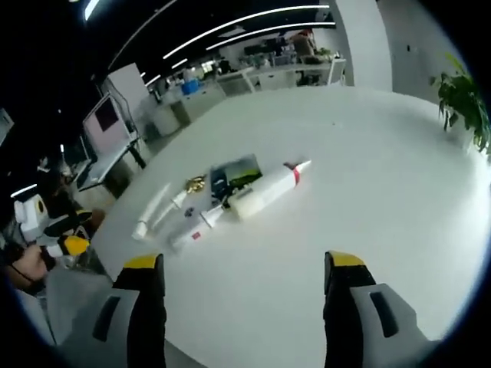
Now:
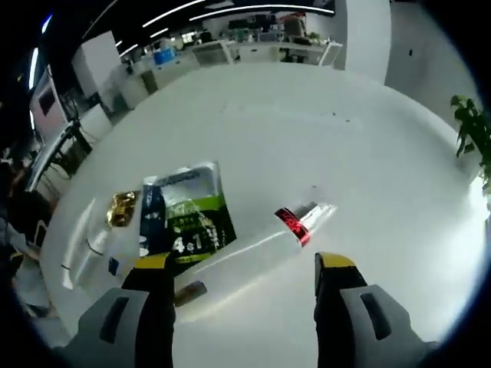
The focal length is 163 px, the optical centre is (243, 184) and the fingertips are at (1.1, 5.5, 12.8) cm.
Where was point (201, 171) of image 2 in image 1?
[245, 160]
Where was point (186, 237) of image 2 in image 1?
[240, 186]
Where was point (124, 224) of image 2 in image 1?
[199, 189]
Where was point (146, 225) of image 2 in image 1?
[215, 187]
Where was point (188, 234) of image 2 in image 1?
[241, 185]
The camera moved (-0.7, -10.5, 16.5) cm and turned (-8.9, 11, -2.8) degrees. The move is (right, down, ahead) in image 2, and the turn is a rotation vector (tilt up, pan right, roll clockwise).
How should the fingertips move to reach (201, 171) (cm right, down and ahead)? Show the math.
Same point in image 1: (245, 160)
Lens distortion: small
Corrected for the turn = (245, 160) rotated by (8.9, -11, 2.8) degrees = (215, 132)
Shift in y = 132 − 171 = -39 px
Pixels from centre = 132 − 184 = -52 px
Depth = (focal length × move down − pixels from centre × move ahead) / shift = (163 × (-10.5) − (-52) × 16.5) / (-39) = (-1711.5 − (-858)) / (-39) = -853.5 / (-39) = 21.9 cm
Right of the camera = (x − centre x) × depth / focal length = (201 − 243) × 21.9 / 163 = -5.6 cm
Down from the camera = (y − centre y) × depth / focal length = (171 − 184) × 21.9 / 163 = -1.7 cm
Offset = (right, down, depth) − fingertips = (-5.6, -1.7, 21.9) − (1.1, 5.5, 12.8) = (-6.7, -7.2, 9.1) cm
Is that point where the fingertips would close? no
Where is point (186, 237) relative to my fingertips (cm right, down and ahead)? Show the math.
Same point in image 1: (240, 186)
Lens distortion: small
Corrected for the turn = (240, 186) rotated by (8.9, -11, 2.8) degrees = (208, 159)
Shift in y = 159 − 237 = -78 px
Pixels from centre = 159 − 184 = -25 px
Depth = (focal length × move down − pixels from centre × move ahead) / shift = (163 × (-10.5) − (-25) × 16.5) / (-78) = (-1711.5 − (-412.5)) / (-78) = -1299 / (-78) = 16.7 cm
Right of the camera ≈ -6.3 cm
Down from the camera ≈ 5.9 cm
Offset = (right, down, depth) − fingertips = (-6.3, 5.9, 16.7) − (1.1, 5.5, 12.8) = (-7.4, 0.4, 3.9) cm
Is that point where the fingertips would close? no
